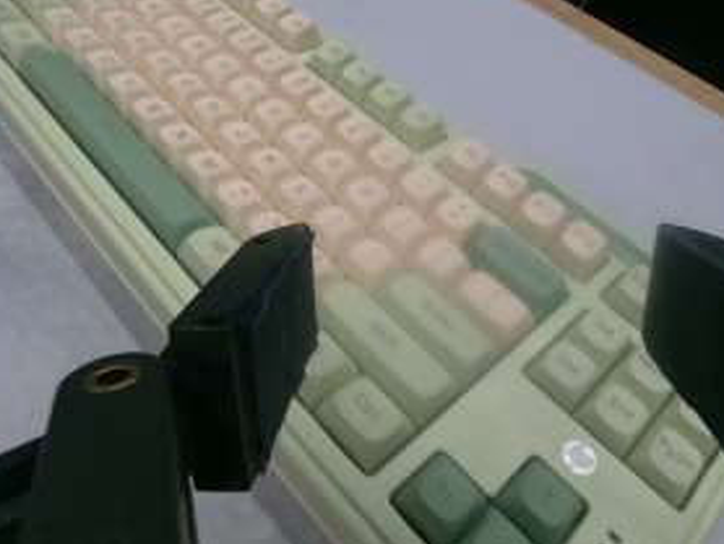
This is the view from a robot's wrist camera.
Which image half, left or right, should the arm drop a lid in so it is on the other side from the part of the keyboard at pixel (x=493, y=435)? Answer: left
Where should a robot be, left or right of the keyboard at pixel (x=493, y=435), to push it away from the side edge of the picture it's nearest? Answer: right
